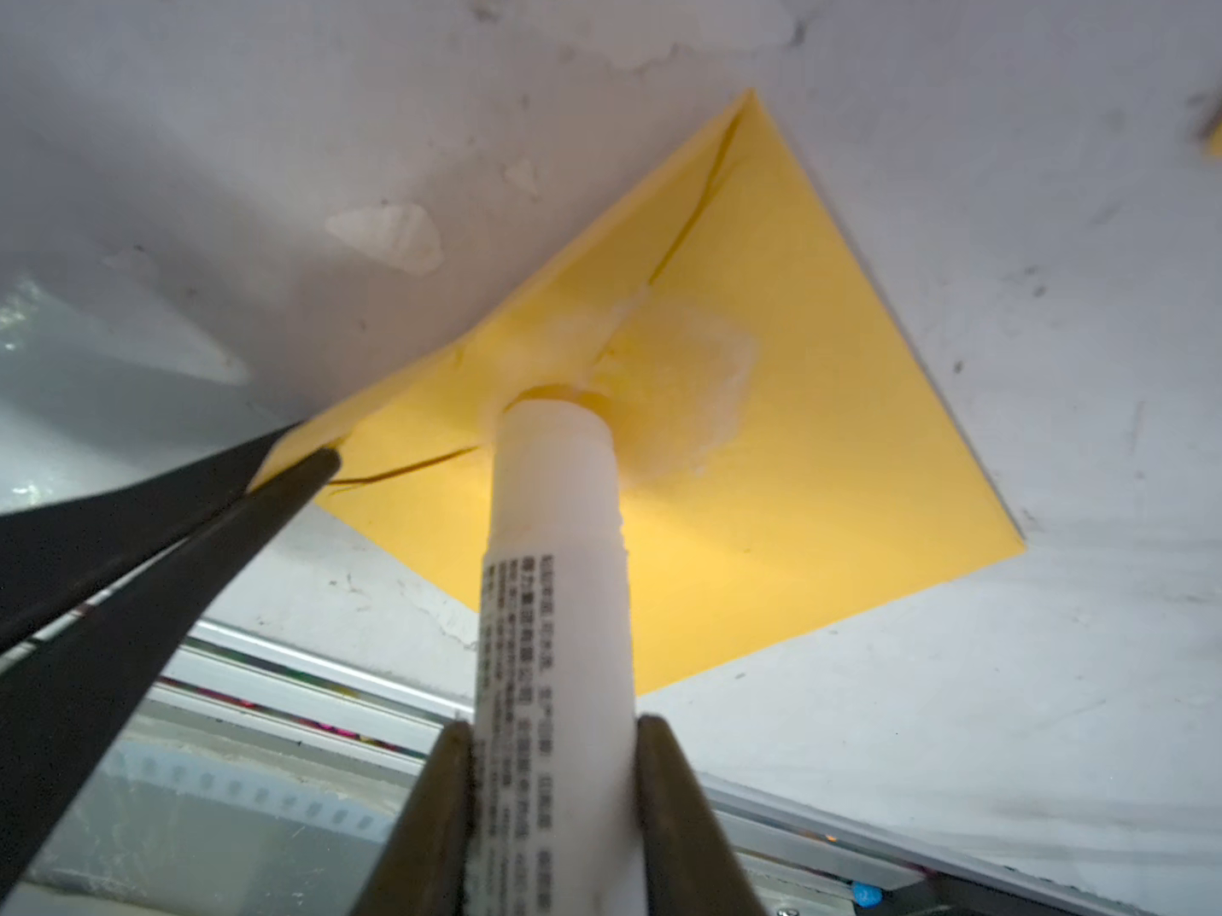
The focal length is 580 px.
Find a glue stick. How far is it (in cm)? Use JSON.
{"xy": [556, 849], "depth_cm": 7.0}
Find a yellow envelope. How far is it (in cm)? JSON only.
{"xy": [807, 493], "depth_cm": 11.4}
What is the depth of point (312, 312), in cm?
10.0
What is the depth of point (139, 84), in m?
0.080
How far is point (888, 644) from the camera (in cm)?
14.5
